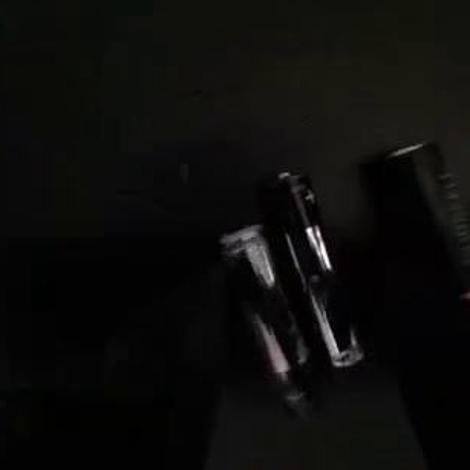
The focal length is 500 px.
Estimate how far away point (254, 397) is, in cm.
11.9
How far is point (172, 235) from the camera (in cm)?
11.6
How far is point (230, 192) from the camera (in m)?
0.12
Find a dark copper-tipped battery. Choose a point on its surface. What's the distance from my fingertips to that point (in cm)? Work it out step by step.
Where the fingertips would meet: pixel (300, 285), depth ≈ 11.0 cm
Dark copper-tipped battery: pixel (253, 277), depth ≈ 11.0 cm
Ahead = object depth − fingertip depth = 11.0 − 11.0 = 0.0 cm
Right of the fingertips ≈ -1.0 cm
Down from the fingertips ≈ -0.2 cm
Total distance = √(ahead² + right² + down²) = √(0.0² + (-1.0)² + (-0.2)²) = 1.0 cm
